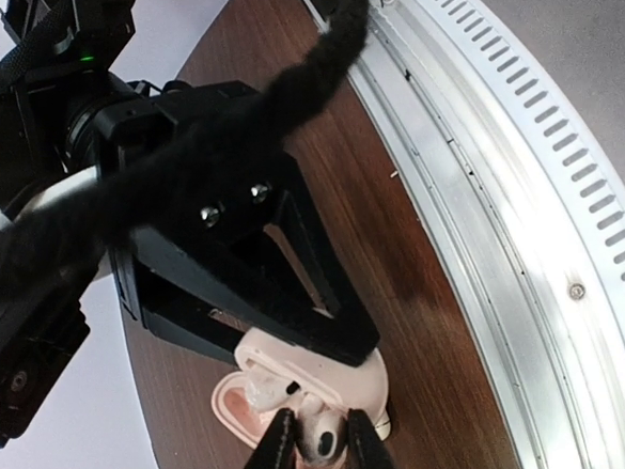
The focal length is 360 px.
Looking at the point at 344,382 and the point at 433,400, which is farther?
the point at 433,400

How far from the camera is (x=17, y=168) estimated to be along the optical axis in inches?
4.62

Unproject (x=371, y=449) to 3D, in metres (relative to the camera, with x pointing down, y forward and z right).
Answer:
(0.048, 0.070, 0.013)

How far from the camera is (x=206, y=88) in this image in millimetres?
119

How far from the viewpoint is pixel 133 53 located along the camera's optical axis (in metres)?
0.543

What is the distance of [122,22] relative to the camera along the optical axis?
0.480 feet

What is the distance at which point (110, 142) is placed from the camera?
0.093 metres

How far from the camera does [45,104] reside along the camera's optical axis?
0.135 meters

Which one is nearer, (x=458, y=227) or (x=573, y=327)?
(x=573, y=327)

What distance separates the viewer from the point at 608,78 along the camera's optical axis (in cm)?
15.4

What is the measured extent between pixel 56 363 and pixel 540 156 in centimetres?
26.0

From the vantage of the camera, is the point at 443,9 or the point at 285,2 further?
the point at 285,2

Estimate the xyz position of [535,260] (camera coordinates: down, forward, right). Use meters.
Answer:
(0.015, 0.191, 0.136)

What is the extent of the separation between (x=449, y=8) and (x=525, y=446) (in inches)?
12.72

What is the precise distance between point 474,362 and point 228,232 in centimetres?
19.0

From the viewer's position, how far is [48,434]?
0.505 metres

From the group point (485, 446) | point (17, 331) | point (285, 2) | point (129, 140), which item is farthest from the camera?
point (285, 2)

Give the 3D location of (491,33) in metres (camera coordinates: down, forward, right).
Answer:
(-0.144, 0.208, 0.127)

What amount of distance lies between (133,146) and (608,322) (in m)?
0.246

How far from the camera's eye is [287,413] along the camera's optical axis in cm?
8.7

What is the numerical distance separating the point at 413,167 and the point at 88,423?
0.762 m

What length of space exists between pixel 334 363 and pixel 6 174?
15.0 cm

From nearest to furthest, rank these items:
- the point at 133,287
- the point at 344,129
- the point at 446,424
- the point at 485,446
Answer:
1. the point at 133,287
2. the point at 485,446
3. the point at 446,424
4. the point at 344,129
